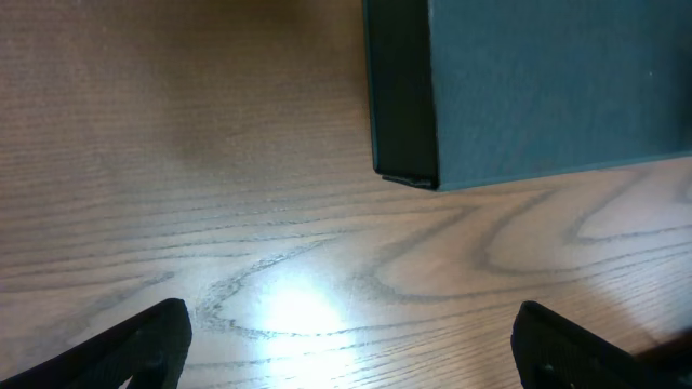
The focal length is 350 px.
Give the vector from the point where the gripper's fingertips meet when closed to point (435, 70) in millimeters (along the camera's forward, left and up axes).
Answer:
(64, -40, 90)

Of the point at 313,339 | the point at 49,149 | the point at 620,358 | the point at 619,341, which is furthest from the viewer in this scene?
the point at 619,341

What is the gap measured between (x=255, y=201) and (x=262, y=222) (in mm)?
14

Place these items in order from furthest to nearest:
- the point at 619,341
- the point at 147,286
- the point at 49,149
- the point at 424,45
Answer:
the point at 619,341 → the point at 147,286 → the point at 49,149 → the point at 424,45

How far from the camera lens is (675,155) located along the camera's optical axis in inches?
8.18

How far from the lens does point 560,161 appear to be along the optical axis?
184 mm

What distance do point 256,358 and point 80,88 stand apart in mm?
199

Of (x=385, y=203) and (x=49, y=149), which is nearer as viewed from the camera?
(x=49, y=149)

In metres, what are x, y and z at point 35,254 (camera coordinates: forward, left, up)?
(0.197, 0.178, -0.034)

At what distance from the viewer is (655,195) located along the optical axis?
0.334 m

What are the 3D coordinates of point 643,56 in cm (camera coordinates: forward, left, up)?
(19.1, -16.3, 7.6)

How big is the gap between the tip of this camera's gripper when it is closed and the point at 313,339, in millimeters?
175

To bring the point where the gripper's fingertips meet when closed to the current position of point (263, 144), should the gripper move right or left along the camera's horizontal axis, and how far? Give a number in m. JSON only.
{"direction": "left", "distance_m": 0.054}

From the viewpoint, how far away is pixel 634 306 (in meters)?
0.347

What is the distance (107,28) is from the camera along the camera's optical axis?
0.629 ft

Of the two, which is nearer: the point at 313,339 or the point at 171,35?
the point at 171,35

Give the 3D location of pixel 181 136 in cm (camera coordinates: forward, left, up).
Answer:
(21.0, 10.1, 3.5)

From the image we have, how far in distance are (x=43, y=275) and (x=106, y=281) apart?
0.032 m

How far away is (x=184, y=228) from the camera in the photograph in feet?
0.714

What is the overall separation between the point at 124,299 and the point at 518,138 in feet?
0.801

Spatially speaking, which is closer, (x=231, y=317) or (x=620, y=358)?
(x=620, y=358)

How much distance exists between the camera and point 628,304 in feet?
1.131

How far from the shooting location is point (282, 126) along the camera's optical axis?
0.226 m

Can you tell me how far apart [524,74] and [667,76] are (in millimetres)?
99

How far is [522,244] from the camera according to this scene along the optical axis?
0.296 meters

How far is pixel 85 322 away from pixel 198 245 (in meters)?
0.078

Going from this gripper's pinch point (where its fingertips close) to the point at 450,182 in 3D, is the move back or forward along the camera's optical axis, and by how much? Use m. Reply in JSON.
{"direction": "forward", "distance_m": 0.073}
